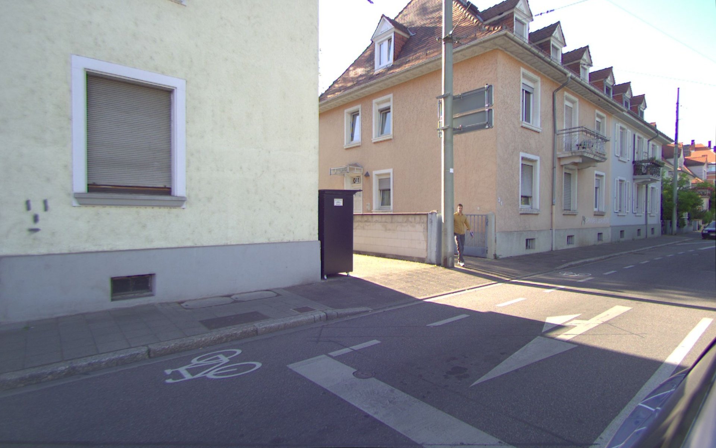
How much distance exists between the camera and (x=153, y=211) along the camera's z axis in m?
6.01

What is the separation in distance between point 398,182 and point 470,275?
784 cm

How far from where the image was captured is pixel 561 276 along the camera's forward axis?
951 cm

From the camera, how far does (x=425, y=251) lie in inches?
437

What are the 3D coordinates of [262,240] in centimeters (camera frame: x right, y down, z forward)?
(-178, 39, 727)

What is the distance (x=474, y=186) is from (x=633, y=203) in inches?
658

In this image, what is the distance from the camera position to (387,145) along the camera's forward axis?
17058 mm

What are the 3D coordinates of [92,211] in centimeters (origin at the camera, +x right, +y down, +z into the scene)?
(-387, -11, 550)

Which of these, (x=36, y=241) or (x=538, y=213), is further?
(x=538, y=213)

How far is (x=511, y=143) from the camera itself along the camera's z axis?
13.6m

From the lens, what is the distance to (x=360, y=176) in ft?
62.6

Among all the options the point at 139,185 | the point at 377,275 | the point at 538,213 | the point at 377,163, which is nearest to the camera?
the point at 139,185

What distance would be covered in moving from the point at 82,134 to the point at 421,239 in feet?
28.0

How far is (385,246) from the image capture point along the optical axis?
12.4 m

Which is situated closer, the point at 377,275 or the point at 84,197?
the point at 84,197

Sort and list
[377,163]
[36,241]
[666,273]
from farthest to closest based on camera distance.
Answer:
1. [377,163]
2. [666,273]
3. [36,241]

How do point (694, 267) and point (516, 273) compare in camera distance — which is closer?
point (516, 273)

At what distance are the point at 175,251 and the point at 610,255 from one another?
1560 cm

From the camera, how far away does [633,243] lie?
1933 centimetres

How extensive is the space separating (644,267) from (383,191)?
33.7ft

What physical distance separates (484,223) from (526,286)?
5.41 metres

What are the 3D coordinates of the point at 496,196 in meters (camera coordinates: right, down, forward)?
(5.06, -0.78, 13.04)

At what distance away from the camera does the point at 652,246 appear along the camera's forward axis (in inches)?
730
